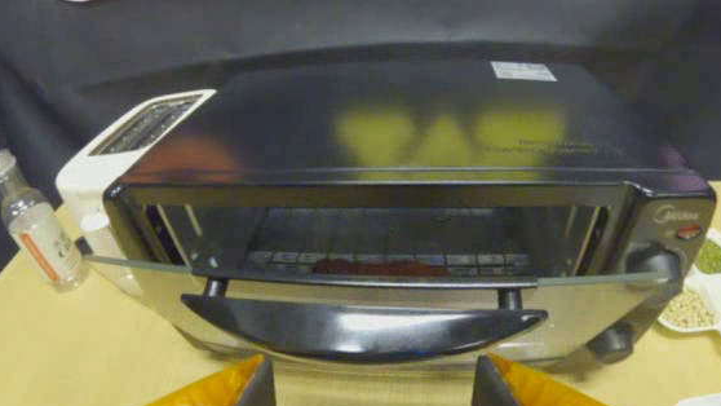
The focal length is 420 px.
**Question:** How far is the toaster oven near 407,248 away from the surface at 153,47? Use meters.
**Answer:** 0.484 meters

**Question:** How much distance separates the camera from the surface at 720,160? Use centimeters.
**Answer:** 53.4 centimeters

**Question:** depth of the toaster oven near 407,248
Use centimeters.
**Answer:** 34.0 centimeters

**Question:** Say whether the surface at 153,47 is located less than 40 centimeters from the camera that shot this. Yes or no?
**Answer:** no

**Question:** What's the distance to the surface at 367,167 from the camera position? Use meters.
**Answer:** 0.193 meters

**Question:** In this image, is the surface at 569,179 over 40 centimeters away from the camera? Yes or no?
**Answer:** no

